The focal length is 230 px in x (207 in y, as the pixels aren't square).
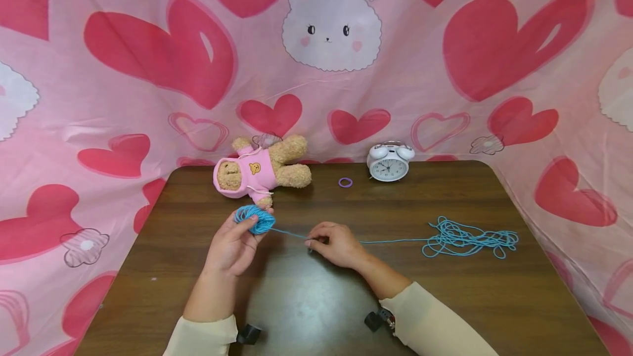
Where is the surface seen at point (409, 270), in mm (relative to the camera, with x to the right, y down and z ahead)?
(206, 232, 512)

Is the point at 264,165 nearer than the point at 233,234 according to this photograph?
No

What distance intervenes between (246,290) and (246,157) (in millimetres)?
365

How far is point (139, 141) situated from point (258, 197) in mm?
313

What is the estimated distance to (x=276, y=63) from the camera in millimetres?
445

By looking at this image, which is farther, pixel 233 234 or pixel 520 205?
pixel 520 205

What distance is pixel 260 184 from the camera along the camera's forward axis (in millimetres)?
626

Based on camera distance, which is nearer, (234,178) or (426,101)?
(426,101)

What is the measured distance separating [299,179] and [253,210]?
0.508 ft

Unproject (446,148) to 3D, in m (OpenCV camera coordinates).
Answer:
(0.379, -0.094, 0.671)

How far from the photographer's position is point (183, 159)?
0.720 m

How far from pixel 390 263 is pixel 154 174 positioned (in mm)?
670

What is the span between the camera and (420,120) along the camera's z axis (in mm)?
576

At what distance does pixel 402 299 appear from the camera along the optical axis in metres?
0.398

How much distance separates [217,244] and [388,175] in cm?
47.7

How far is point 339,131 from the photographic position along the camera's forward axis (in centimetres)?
58.1

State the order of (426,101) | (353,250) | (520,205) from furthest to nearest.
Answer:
(520,205), (426,101), (353,250)

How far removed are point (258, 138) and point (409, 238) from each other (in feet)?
1.629

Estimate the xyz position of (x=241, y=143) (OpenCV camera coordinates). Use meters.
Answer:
(-0.210, -0.103, 0.637)

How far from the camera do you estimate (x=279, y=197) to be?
663mm

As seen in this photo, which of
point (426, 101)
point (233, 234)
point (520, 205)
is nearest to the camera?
point (233, 234)

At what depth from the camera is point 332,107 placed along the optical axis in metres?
0.527

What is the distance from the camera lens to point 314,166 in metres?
0.759
